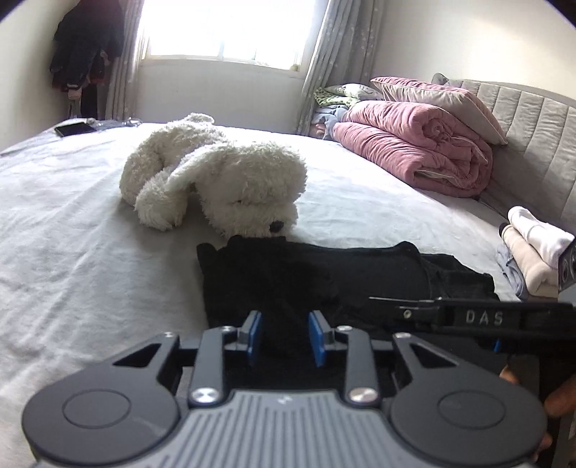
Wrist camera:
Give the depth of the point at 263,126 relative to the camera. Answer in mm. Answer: 2122 mm
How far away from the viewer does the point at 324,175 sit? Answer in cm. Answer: 64.9 cm
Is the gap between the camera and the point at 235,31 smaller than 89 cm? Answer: no
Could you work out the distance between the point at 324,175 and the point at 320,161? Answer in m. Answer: 0.158 m
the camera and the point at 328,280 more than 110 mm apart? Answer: yes
